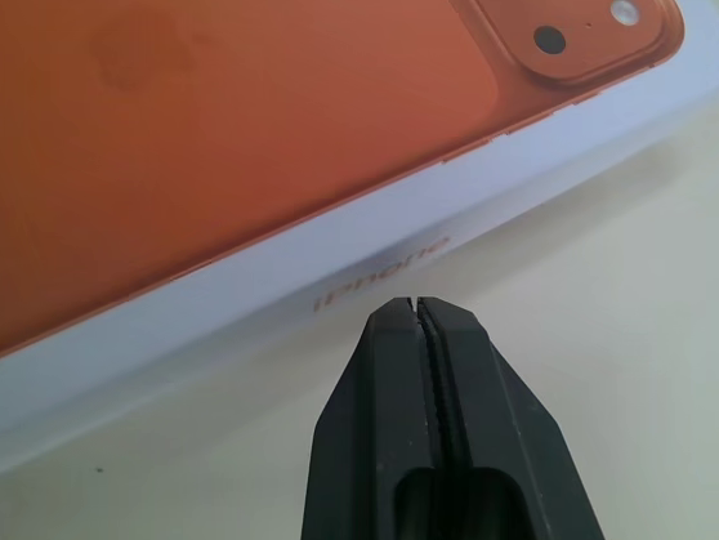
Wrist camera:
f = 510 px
(1) The spot at 570,221 further away than the spot at 375,380?
a: Yes
b: No
Solution: a
(2) What depth would a depth sensor at the camera report for the spot at 394,10?
a: 0.161 m
b: 0.108 m
Solution: b
(3) depth from camera for the spot at 397,209
a: 0.142 m
b: 0.092 m
Solution: b
(4) What distance is the spot at 662,88 from the camera at?
a: 0.228 m
b: 0.056 m
c: 0.458 m
d: 0.113 m
Solution: d
(5) Camera-to-spot at 178,273 range?
a: 0.132 m
b: 0.086 m
Solution: b
